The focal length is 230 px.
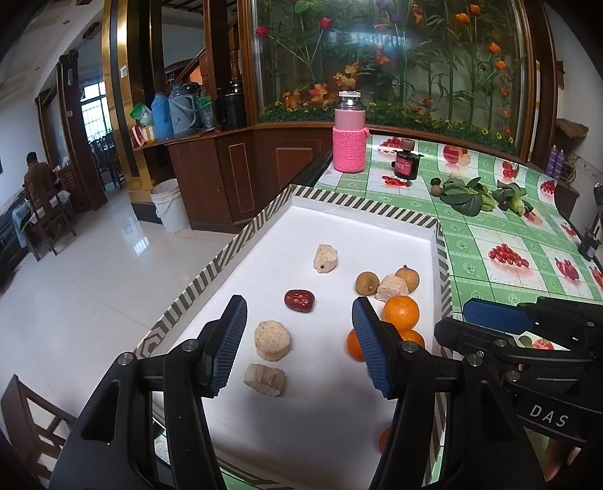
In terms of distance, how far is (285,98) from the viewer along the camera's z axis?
1.213 m

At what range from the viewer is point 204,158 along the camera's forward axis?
131.0 centimetres

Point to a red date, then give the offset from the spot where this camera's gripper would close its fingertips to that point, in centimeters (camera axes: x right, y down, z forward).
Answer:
[299, 300], offset (0.0, 1.4, 7.5)

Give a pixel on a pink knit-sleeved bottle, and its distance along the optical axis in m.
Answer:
[349, 138], 0.452 m

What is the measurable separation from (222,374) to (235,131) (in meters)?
1.424

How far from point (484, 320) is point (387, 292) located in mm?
100

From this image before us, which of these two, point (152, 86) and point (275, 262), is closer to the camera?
point (275, 262)

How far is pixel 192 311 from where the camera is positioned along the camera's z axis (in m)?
0.194

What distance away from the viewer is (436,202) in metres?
0.390

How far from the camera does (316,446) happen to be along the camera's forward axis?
11.7 centimetres

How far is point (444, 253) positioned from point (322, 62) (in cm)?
131.9

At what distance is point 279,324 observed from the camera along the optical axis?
18.0cm

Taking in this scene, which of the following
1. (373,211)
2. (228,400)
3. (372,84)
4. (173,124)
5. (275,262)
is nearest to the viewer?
(228,400)

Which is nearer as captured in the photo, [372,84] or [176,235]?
[372,84]

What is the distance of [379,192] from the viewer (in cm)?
42.5

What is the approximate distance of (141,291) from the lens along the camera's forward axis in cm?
120.4

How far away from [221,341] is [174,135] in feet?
5.317

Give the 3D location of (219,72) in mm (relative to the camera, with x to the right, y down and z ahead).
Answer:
(-513, -1123, 1129)

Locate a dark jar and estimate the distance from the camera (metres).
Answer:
(406, 160), 0.453 metres

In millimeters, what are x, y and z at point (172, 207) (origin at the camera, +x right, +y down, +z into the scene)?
(-980, -306, 1596)
